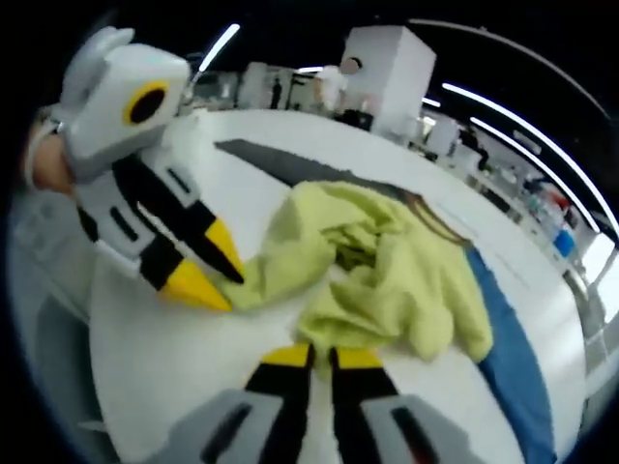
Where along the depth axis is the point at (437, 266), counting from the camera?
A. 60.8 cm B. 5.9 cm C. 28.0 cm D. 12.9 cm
D
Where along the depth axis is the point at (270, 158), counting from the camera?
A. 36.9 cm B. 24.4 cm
A
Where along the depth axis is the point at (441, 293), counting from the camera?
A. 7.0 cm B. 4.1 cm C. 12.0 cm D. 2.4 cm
C
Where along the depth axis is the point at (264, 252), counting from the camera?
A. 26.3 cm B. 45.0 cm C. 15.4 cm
C
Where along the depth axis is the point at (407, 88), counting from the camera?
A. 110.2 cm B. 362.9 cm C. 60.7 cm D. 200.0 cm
D
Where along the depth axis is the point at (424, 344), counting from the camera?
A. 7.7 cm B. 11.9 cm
B
